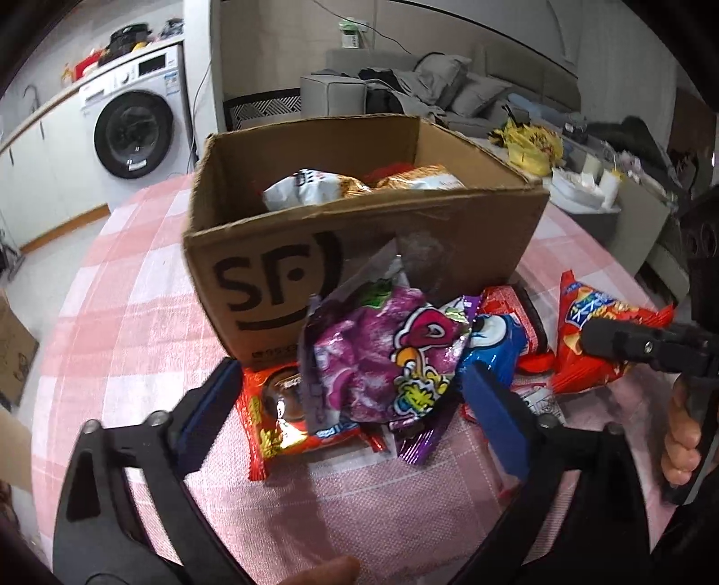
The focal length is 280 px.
Is the spot at [443, 101] less than 130 cm away from where the picture was taken? Answer yes or no. Answer: no
Is the spot at [553, 142] less than 60 cm away from where the picture was taken? Answer yes or no. Answer: no
Is the spot at [196, 370] less than 10 cm away from where the picture was taken? Answer yes or no. Answer: no
Is the spot at [439, 138] less than 20 cm away from where the picture was taken? Answer yes or no. Answer: no
Is the spot at [288, 445] less than 30 cm away from where the picture was taken? Answer yes or no. Answer: yes
Is the spot at [406, 399] less than 6 cm away from where the picture was taken? Answer yes or no. Answer: no
